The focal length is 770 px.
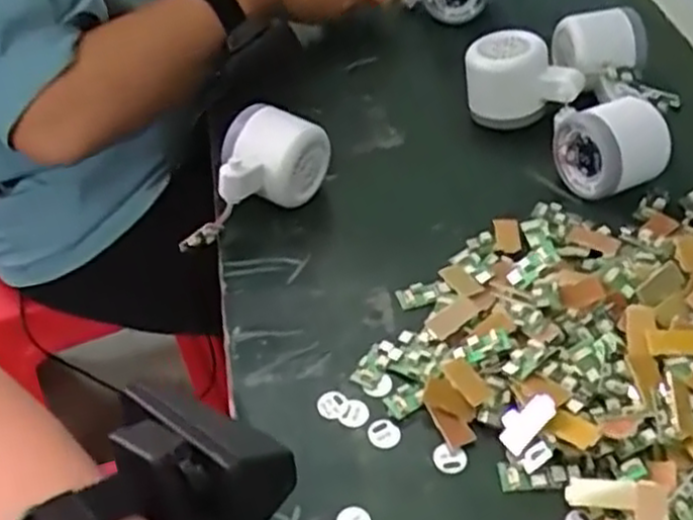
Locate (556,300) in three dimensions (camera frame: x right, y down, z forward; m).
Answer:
(0.121, 0.024, 0.444)

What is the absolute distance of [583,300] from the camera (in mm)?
443

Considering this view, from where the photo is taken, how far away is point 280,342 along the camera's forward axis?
45.2 centimetres

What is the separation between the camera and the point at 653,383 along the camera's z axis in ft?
1.329

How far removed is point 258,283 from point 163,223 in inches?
11.82

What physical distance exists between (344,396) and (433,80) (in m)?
0.336

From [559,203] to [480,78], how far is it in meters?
0.125

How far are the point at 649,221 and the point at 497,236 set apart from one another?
10.3cm

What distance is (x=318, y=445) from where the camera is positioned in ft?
1.326

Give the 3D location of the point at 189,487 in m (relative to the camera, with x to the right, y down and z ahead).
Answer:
(-0.051, 0.073, 0.246)

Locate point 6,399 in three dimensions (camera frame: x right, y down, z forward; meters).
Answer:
(-0.139, 0.057, 0.309)

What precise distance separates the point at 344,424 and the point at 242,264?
133mm

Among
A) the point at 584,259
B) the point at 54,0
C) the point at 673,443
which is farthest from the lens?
the point at 54,0

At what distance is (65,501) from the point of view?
0.239 meters

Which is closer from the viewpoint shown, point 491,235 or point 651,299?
point 651,299

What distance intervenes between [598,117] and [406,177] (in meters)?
0.136

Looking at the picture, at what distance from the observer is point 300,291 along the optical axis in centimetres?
48.1

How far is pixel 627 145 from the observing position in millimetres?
516

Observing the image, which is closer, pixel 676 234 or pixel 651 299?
pixel 651 299

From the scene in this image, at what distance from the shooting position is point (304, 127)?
0.498m

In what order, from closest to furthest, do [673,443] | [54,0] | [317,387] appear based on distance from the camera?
[673,443] → [317,387] → [54,0]

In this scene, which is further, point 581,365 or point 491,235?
point 491,235

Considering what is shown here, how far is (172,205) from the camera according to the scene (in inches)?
29.70
